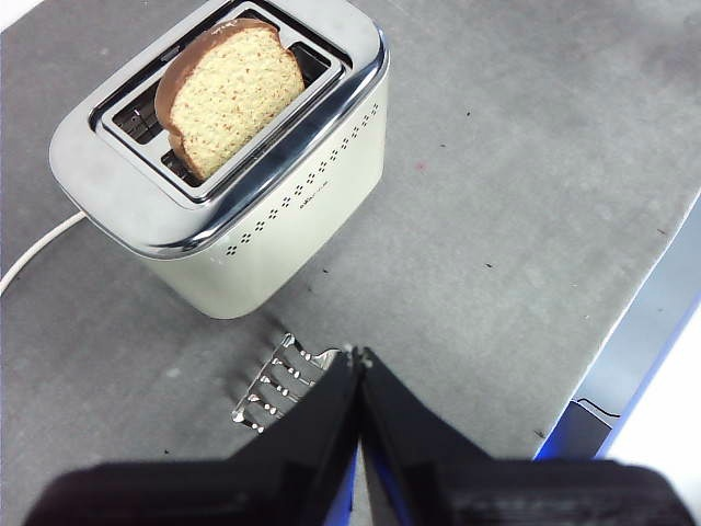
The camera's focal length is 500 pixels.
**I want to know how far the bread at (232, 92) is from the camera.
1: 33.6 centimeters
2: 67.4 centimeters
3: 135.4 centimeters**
1: 33.6 centimeters

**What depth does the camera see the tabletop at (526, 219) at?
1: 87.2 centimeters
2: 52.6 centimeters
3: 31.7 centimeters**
2: 52.6 centimeters

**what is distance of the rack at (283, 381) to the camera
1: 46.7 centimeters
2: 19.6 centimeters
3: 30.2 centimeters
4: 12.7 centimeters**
1: 46.7 centimeters

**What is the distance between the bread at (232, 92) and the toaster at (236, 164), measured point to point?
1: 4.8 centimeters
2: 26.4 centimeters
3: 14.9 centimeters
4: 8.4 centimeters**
1: 4.8 centimeters

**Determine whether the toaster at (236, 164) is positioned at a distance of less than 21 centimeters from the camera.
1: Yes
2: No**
2: No

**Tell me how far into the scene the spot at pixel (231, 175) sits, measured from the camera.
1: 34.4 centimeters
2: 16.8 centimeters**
1: 34.4 centimeters

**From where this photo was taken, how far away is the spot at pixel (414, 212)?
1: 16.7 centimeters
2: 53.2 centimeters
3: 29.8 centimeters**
2: 53.2 centimeters

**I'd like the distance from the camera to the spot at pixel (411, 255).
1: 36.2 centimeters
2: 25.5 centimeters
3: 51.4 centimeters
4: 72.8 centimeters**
3: 51.4 centimeters

